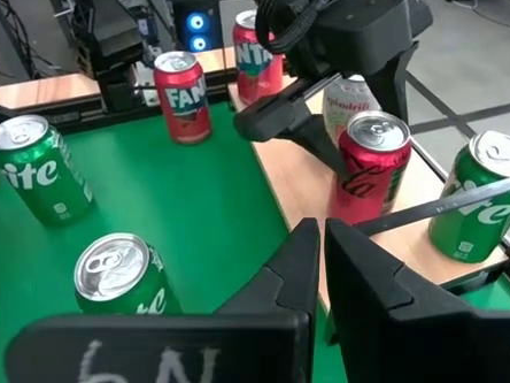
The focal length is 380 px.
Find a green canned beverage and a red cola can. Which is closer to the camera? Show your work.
Green canned beverage: pixel (25, 142), depth ~ 37.1 cm
Red cola can: pixel (257, 66), depth ~ 49.5 cm
Compare the depths: 37.1 < 49.5
Closer: green canned beverage
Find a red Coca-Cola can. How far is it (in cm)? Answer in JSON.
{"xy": [376, 147], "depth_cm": 30.7}
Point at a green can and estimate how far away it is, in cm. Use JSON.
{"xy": [468, 229], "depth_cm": 32.9}
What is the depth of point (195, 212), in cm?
46.4
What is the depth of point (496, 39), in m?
2.68
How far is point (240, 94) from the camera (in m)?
0.55
